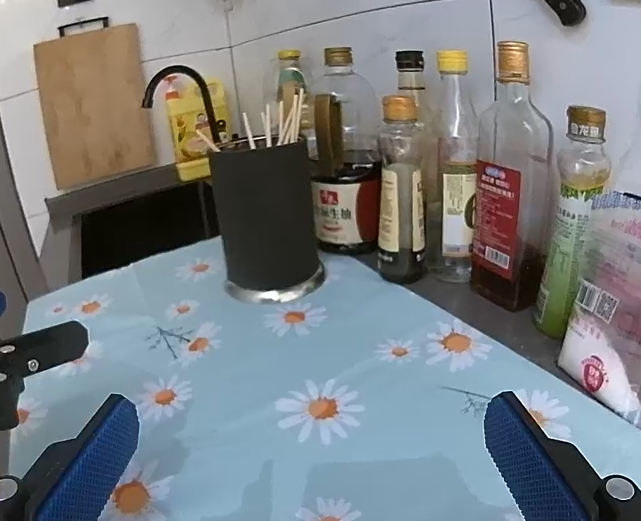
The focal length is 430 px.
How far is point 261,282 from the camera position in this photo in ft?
1.512

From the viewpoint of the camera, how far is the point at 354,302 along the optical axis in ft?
1.460

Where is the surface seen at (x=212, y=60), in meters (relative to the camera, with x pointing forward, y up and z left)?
(0.988, 0.509, 0.269)

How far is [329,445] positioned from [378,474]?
42 millimetres

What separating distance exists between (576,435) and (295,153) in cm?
35.4

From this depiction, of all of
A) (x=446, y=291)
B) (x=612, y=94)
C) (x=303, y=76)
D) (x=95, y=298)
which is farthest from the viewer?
(x=303, y=76)

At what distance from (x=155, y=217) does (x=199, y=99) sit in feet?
0.980

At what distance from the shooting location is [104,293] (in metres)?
0.510

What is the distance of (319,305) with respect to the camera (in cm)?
44.8

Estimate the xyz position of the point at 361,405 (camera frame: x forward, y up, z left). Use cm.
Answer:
(31.2, -10.9, -3.2)

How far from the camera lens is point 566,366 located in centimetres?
30.6

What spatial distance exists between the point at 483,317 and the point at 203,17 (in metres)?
0.959

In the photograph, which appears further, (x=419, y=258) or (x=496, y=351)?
(x=419, y=258)

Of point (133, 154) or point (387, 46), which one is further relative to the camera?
point (133, 154)

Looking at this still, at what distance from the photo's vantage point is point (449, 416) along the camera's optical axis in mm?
292

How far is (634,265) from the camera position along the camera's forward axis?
24.9 centimetres

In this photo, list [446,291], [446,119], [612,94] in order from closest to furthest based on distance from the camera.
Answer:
[612,94], [446,119], [446,291]

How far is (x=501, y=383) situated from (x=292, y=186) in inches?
10.58

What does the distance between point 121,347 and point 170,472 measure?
0.593 ft

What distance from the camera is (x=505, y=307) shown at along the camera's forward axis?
40.9 cm

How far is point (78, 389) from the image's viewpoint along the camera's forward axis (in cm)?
34.2

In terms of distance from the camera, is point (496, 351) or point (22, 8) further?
point (22, 8)

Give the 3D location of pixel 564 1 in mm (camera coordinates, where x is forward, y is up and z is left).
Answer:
(280, 225, -212)
